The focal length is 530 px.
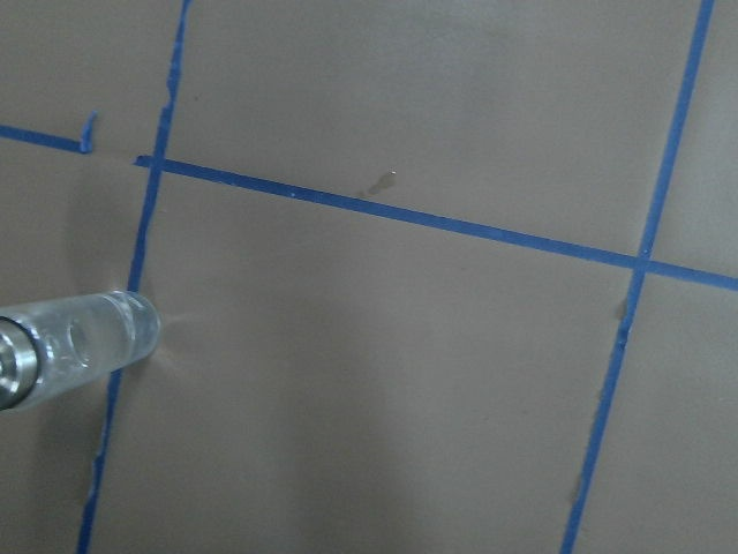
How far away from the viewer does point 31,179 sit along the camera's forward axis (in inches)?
17.18

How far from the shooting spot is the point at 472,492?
1.472 feet

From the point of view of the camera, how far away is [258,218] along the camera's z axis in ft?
1.43

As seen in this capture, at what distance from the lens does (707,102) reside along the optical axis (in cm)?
42.3

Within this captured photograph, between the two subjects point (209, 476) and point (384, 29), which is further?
point (209, 476)

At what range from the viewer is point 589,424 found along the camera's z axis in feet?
1.45

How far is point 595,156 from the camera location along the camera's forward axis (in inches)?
16.82

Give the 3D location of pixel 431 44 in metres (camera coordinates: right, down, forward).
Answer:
(0.049, -0.183, 0.423)

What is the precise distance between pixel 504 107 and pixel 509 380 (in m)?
0.22

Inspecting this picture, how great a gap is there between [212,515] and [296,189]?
284mm

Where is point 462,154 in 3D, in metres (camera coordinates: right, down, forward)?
(0.074, -0.097, 0.429)

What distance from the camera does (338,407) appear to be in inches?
17.54

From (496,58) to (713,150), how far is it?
18.9cm

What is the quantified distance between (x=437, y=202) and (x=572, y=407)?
20.4 cm

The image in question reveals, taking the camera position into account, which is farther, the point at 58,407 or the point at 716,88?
the point at 58,407

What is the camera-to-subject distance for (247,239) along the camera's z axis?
1.433 ft

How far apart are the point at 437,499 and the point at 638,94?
0.37 metres

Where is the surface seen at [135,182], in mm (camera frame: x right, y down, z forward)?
(-192, -75, 435)

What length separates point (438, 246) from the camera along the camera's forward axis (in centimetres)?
43.5

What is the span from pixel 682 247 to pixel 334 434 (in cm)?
32.3
